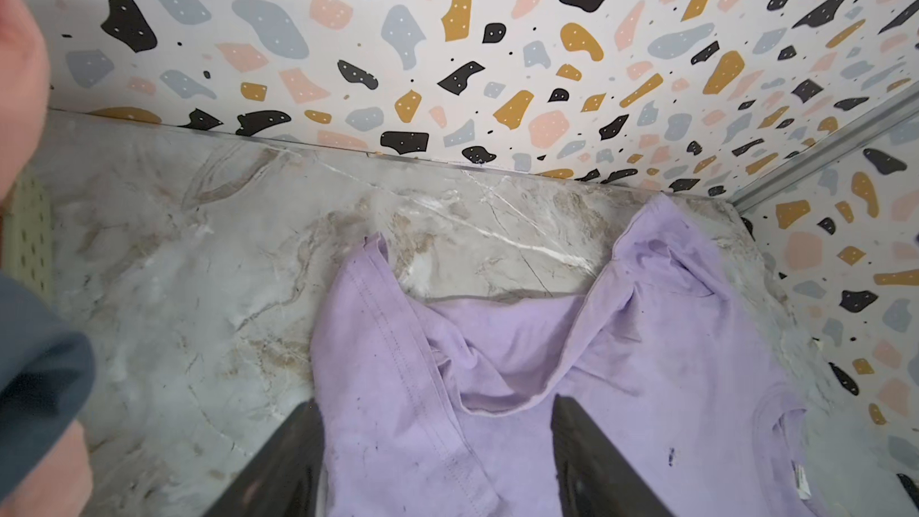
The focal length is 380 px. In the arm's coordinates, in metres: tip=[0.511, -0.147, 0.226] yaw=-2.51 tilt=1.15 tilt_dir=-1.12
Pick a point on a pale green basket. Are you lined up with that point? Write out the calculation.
Pale green basket: pixel (25, 222)
Spot straight below the gripper: (313, 484)
Offset right in the image: about -0.186 m
Offset up in the image: about 0.109 m
Image right, in the arm's axes = (cos(yaw), sin(yaw)) = (cos(-2.51), sin(-2.51)) = (-0.807, -0.590)
Image up, in the arm's axes = (-sin(yaw), cos(yaw)) = (0.590, -0.807)
Move = offset right * image right + offset up * image up = -0.186 * (-0.807, -0.590) + 0.109 * (0.590, -0.807) = (0.214, 0.022) m
Target = tip + move = (0.511, -0.147) + (0.214, 0.022) = (0.725, -0.125) m
Length of the move = sqrt(0.214^2 + 0.022^2) = 0.215 m
Lined up (within 0.02 m)? 0.215 >= 0.02, so no
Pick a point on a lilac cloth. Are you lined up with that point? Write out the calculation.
Lilac cloth: pixel (437, 381)
Spot straight below the gripper: (313, 484)
Offset right in the image: about 0.088 m
Offset up in the image: about 0.067 m
Image right, in the arm's axes = (cos(yaw), sin(yaw)) = (cos(-2.51), sin(-2.51)) = (-0.807, -0.590)
Image up, in the arm's axes = (-sin(yaw), cos(yaw)) = (0.590, -0.807)
Move = offset right * image right + offset up * image up = 0.088 * (-0.807, -0.590) + 0.067 * (0.590, -0.807) = (-0.031, -0.106) m
Target = tip + move = (0.511, -0.147) + (-0.031, -0.106) = (0.480, -0.253) m
Length of the move = sqrt((-0.031)^2 + (-0.106)^2) = 0.110 m
Lined up (within 0.02 m)? 0.110 >= 0.02, so no
